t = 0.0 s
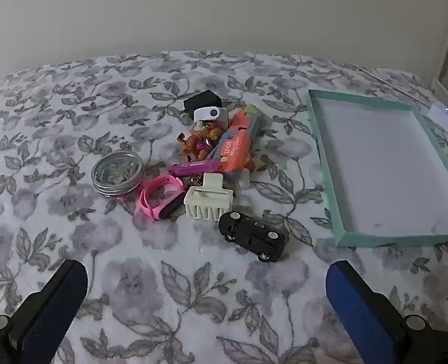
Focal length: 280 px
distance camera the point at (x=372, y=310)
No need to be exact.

Around 8 centimetres

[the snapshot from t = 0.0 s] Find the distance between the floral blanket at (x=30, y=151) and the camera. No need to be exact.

Around 41 centimetres

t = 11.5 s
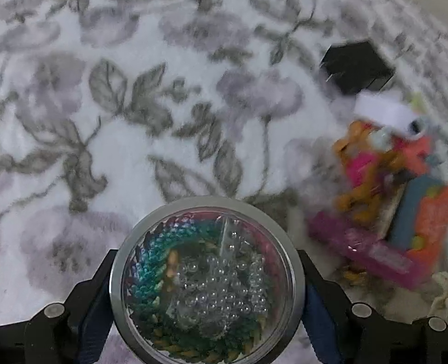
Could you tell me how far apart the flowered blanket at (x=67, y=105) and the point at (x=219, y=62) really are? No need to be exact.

Around 12 centimetres

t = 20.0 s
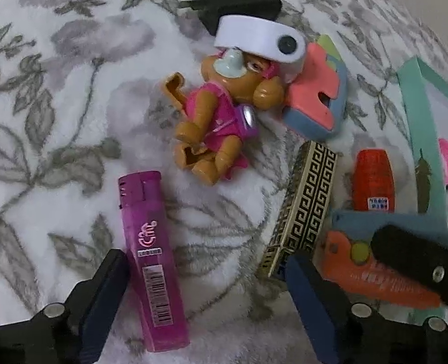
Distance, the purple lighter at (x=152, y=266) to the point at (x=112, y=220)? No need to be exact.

Around 3 centimetres

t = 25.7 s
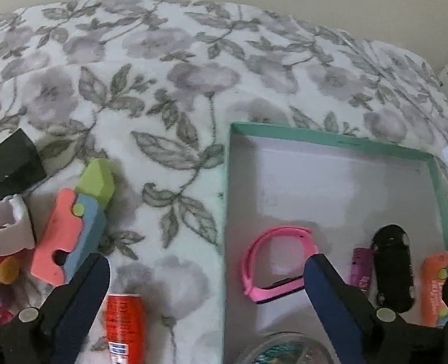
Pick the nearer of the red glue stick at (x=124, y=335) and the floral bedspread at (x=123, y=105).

The red glue stick

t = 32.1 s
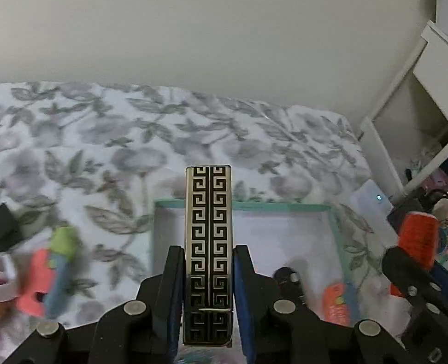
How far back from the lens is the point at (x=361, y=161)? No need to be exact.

Around 49 centimetres

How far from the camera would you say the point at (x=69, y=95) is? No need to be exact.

Around 39 centimetres

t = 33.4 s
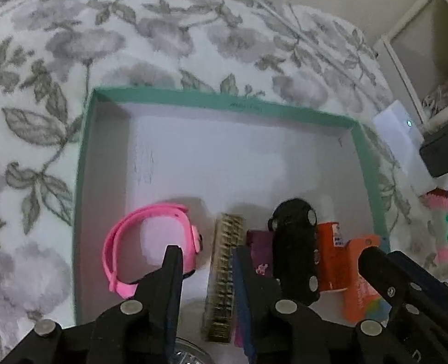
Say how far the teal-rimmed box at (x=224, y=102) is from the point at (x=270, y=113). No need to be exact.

Around 4 centimetres

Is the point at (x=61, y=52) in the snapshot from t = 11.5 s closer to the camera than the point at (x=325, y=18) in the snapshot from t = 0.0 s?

Yes

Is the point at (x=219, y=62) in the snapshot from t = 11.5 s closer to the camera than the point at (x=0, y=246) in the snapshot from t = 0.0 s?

Yes

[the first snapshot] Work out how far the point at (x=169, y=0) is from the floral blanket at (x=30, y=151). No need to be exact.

Around 48 centimetres

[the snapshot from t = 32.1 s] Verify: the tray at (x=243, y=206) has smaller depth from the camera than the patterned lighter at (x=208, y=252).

No

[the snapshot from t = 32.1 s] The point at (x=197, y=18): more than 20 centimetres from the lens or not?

Yes

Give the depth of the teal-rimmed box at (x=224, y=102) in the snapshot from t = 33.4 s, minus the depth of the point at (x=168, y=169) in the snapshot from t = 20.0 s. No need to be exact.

7 centimetres

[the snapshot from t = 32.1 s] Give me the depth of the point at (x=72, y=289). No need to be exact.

Around 24 centimetres

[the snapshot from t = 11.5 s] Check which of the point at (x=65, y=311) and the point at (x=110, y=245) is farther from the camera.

The point at (x=110, y=245)

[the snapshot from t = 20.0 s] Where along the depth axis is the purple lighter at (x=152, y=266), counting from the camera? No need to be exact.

Around 11 centimetres

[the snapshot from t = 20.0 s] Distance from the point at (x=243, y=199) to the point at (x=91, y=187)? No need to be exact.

Around 8 centimetres

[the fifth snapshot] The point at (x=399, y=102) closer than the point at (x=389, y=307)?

No

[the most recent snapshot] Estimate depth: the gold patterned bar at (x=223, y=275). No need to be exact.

Around 16 centimetres

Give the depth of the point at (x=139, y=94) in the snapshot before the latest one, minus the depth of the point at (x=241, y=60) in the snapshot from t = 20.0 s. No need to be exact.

30 centimetres

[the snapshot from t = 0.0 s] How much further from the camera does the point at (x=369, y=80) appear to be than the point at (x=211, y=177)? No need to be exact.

Around 24 centimetres

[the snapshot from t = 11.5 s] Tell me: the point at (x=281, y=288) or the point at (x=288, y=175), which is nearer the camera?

The point at (x=281, y=288)

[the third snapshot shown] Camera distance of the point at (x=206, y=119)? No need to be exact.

Around 12 centimetres

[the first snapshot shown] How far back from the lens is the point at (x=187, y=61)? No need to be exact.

Around 62 centimetres

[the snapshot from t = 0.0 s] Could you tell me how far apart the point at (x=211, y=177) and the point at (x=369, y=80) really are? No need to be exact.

Around 49 centimetres

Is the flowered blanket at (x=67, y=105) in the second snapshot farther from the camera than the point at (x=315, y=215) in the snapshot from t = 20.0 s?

Yes

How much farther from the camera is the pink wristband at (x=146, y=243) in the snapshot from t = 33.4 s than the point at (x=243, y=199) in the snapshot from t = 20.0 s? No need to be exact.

3 centimetres

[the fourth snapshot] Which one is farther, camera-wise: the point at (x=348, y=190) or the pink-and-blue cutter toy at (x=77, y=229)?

The point at (x=348, y=190)

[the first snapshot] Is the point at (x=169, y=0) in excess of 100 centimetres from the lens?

No

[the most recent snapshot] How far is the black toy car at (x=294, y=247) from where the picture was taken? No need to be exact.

Around 18 centimetres

